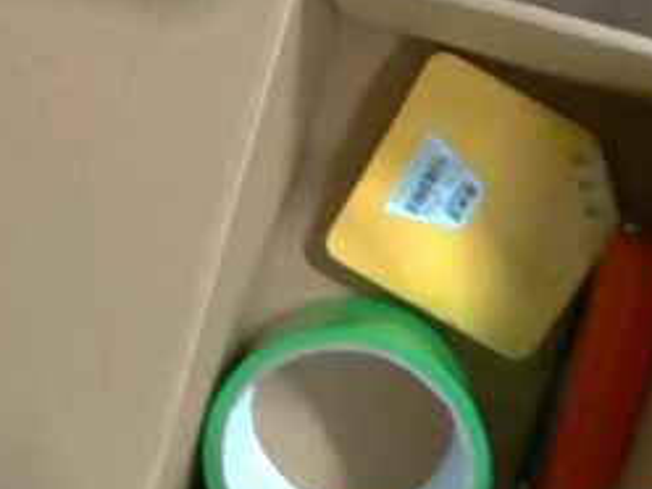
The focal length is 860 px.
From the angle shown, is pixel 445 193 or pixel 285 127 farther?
pixel 445 193

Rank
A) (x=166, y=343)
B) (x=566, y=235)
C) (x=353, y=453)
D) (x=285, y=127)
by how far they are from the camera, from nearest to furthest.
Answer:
(x=166, y=343)
(x=285, y=127)
(x=566, y=235)
(x=353, y=453)

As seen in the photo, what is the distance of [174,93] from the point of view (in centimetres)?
20.7

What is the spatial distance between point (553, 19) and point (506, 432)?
0.550ft

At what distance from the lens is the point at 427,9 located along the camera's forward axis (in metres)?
0.221

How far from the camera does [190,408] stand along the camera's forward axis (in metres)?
0.240

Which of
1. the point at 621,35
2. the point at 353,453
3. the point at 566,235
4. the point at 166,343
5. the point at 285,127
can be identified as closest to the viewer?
the point at 621,35

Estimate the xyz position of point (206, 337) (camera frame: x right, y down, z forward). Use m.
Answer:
(-0.032, 0.025, 0.227)

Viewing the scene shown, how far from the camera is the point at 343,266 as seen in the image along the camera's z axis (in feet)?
1.019

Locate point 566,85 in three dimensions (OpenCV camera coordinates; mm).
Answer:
(80, -53, 292)

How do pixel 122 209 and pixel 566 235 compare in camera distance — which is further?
pixel 566 235

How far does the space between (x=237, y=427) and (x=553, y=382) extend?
0.111 meters

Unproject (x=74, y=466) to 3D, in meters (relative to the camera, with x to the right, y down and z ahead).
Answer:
(-0.068, 0.059, 0.225)

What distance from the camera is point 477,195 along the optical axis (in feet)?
0.939

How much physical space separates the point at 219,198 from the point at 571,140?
13.0 cm

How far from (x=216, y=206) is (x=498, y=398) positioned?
0.491 feet

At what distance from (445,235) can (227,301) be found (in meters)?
0.084

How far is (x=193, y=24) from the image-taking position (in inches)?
8.03

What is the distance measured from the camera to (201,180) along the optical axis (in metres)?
0.210

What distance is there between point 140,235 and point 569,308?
0.161 metres

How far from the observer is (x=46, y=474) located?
226 millimetres

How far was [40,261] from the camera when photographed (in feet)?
0.711

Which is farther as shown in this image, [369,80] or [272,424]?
[272,424]
